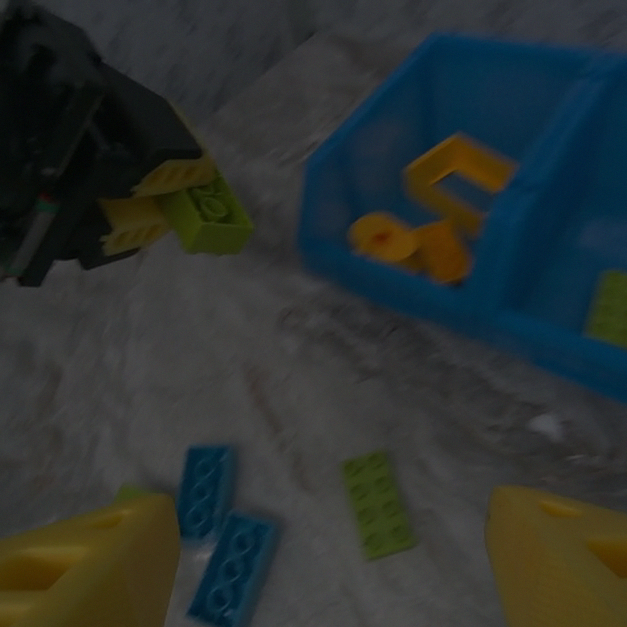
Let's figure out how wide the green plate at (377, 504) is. 1.2in
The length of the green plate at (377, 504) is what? 2.5in
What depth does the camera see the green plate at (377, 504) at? 12.8in
